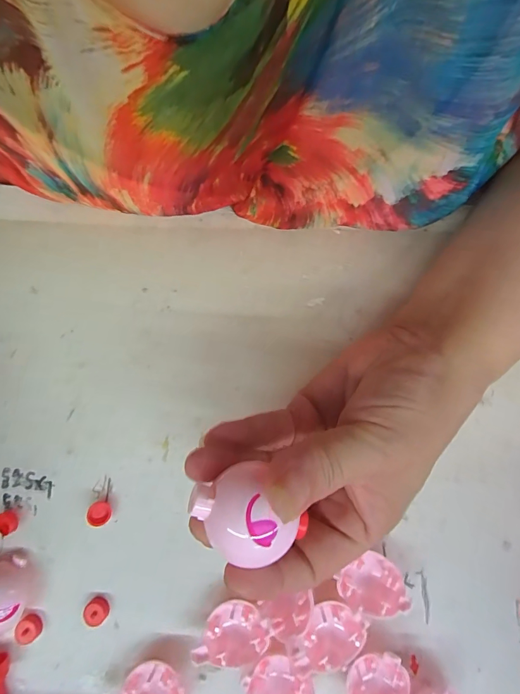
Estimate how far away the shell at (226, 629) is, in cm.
18.4
